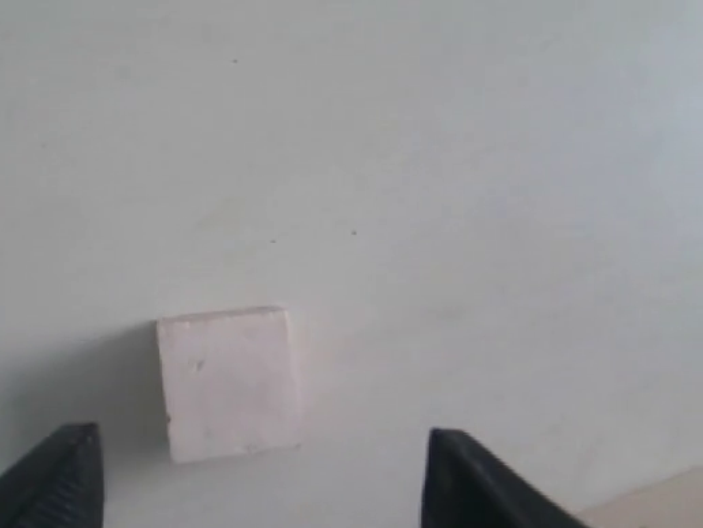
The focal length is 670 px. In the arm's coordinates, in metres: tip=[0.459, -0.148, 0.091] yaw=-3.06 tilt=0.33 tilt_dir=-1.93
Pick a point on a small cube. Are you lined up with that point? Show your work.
Small cube: at (232, 401)
Going straight down, the gripper lands at: (232, 392)
Gap right in the picture ≈ 0.000 m
Gap up in the picture ≈ -0.003 m
Picture right, in the arm's axes = (cos(yaw), sin(yaw)) = (cos(-3.06), sin(-3.06)) = (-0.997, -0.082)
Picture up, in the arm's axes = (-sin(yaw), cos(yaw)) = (0.082, -0.997)
Move = gap right × picture right + gap up × picture up = 0.000 × (-0.997, -0.082) + (-0.003) × (0.082, -0.997) = (0.000, 0.003) m
Target = tip + move = (0.459, -0.148) + (0.000, 0.003) = (0.459, -0.145) m
Length of the move = √(0.000² + 0.003²) = 0.003 m
Lined up (within 0.02 m)? 0.003 < 0.02, so yes
